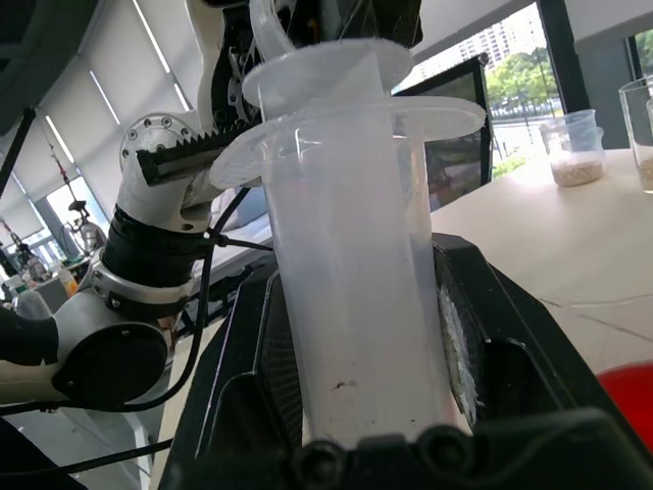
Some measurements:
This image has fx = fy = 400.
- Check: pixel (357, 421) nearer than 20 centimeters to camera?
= yes
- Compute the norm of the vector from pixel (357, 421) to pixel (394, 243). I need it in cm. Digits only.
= 3.6
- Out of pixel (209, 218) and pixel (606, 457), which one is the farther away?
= pixel (209, 218)
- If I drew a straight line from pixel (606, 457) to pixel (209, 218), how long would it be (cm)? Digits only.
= 24.0
